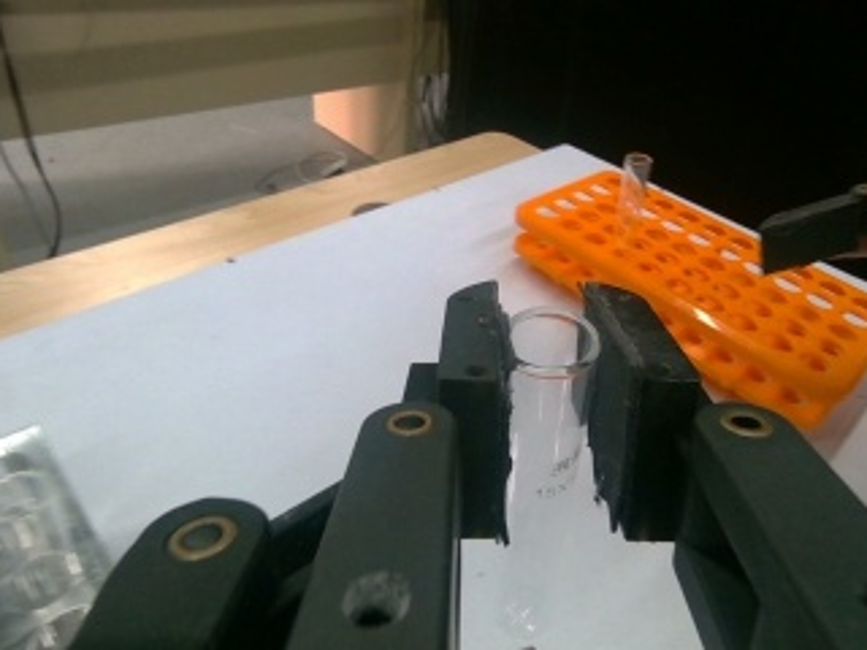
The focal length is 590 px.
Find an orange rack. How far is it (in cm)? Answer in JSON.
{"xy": [784, 331], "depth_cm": 34.8}
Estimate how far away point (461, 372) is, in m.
0.083
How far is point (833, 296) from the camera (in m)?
0.385
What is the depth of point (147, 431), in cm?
29.7
